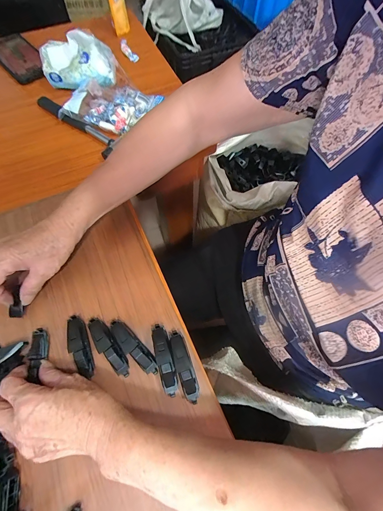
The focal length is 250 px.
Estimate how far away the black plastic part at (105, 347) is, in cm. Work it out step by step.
Edge pixels: (90, 319), (125, 376)
Physical size ≈ 8.2 cm
Size in pixels = √((125 - 90)² + (376 - 319)²) = 67 px
Depth = focal length · physical size / size in pixels = 250 · 8.2 / 67 = 30.6 cm
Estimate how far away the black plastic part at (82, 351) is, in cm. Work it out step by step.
Edge pixels: (74, 315), (88, 379)
Physical size ≈ 8.1 cm
Size in pixels = √((88 - 74)² + (379 - 315)²) = 66 px
Depth = focal length · physical size / size in pixels = 250 · 8.1 / 66 = 30.7 cm
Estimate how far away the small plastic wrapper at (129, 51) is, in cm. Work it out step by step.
Edge pixels: (120, 40), (137, 62)
Physical size ≈ 6.0 cm
Size in pixels = √((137 - 120)² + (62 - 40)²) = 28 px
Depth = focal length · physical size / size in pixels = 250 · 6.0 / 28 = 53.6 cm
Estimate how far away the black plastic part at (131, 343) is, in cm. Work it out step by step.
Edge pixels: (111, 322), (155, 373)
Physical size ≈ 8.4 cm
Size in pixels = √((155 - 111)² + (373 - 322)²) = 67 px
Depth = focal length · physical size / size in pixels = 250 · 8.4 / 67 = 31.3 cm
